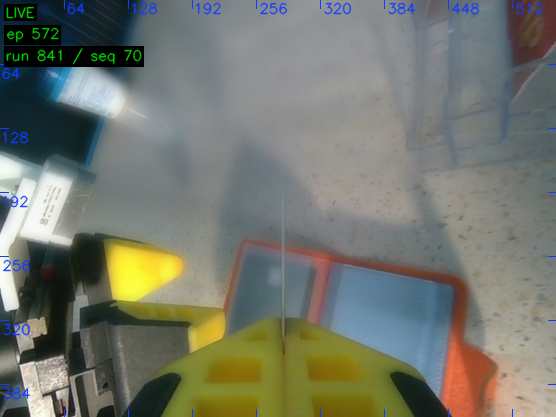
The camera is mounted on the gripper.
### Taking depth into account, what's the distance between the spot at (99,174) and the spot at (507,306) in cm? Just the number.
58.5

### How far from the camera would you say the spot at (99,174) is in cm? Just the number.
56.3

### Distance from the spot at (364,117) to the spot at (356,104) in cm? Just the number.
1.4

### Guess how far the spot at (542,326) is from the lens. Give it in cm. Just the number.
14.2

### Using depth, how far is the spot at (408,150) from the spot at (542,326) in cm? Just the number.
11.0

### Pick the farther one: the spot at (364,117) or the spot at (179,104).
spot at (179,104)

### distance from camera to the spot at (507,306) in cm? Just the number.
15.2

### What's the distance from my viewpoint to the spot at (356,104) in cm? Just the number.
23.9

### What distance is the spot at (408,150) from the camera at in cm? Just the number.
20.4

